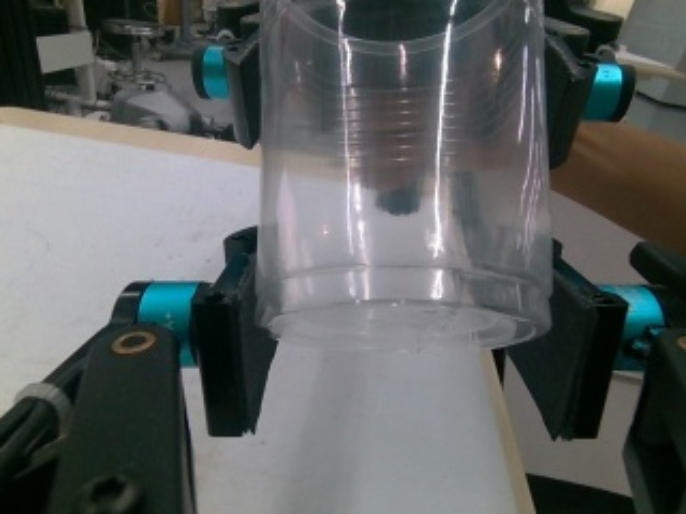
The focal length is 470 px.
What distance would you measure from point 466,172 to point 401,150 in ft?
0.038

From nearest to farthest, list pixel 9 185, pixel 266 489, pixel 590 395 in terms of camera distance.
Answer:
1. pixel 590 395
2. pixel 266 489
3. pixel 9 185

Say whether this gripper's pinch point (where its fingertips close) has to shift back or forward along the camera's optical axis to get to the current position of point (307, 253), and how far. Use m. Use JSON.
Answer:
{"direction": "back", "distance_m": 0.032}

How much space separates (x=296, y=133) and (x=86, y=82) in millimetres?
2909

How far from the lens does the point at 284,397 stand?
25.0 cm

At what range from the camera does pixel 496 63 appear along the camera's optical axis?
0.270 feet

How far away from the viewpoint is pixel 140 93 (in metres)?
2.063

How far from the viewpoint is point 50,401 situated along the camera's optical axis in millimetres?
69

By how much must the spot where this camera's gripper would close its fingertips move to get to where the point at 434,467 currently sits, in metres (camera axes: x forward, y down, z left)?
(0.113, 0.096, -0.034)

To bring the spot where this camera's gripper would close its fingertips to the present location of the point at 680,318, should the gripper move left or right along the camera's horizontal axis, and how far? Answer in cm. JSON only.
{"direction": "right", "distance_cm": 5.0}

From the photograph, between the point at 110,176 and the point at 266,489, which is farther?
the point at 110,176

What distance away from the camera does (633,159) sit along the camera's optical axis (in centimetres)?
29.1

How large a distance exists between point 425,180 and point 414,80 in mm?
18

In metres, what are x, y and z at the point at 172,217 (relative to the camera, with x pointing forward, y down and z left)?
(0.399, -0.034, 0.146)

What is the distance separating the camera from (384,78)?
8.1cm

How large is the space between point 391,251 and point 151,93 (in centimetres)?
230.7

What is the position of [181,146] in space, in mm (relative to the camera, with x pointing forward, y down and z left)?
(564, -134, 196)

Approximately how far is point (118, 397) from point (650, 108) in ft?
18.367

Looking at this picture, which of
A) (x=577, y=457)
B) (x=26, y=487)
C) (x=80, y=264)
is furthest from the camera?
(x=577, y=457)

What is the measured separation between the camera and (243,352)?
84mm

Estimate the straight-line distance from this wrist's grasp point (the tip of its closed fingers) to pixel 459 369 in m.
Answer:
0.199

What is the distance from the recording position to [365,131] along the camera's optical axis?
80 millimetres

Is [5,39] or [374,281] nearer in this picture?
[374,281]

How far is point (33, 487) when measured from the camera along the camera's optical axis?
0.062 m

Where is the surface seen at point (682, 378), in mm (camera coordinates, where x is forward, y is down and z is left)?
(64, 17, -47)

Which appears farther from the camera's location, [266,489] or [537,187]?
[266,489]
